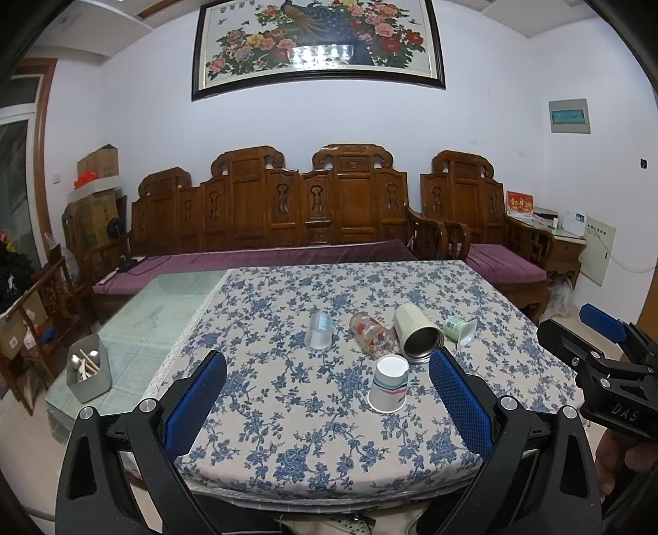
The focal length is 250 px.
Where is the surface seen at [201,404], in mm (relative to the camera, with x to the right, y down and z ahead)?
(-50, 49, 81)

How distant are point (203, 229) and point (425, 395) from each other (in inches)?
66.59

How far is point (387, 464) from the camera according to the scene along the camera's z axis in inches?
11.45

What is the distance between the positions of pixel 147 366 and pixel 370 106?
1796 mm

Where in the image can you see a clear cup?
(320, 331)

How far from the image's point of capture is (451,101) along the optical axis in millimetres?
1329

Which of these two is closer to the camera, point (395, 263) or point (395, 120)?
point (395, 263)

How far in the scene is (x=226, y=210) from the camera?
1.577 meters

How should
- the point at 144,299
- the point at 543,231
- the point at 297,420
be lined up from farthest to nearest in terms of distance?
the point at 543,231 → the point at 144,299 → the point at 297,420

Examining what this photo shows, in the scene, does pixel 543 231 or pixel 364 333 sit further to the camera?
pixel 543 231

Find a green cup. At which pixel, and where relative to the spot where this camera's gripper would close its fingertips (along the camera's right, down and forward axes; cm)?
[461, 330], offset (29.3, 7.7, 36.7)

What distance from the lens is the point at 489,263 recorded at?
46.32 inches

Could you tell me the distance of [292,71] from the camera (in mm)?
1273

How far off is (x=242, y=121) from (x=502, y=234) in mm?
2036

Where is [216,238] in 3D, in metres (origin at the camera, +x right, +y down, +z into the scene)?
(-0.774, -0.283, 1.609)

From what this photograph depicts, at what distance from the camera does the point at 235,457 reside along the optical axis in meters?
0.301

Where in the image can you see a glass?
(371, 333)

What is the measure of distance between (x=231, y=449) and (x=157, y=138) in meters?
2.119

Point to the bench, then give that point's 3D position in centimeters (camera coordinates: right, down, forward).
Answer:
(274, 258), at (-31.1, -12.4, 141.7)

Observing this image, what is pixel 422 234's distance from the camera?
1285 mm

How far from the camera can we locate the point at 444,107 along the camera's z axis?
1.353 m

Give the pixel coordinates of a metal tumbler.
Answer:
[416,332]

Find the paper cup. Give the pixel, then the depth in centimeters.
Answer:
(390, 389), 36.3 centimeters
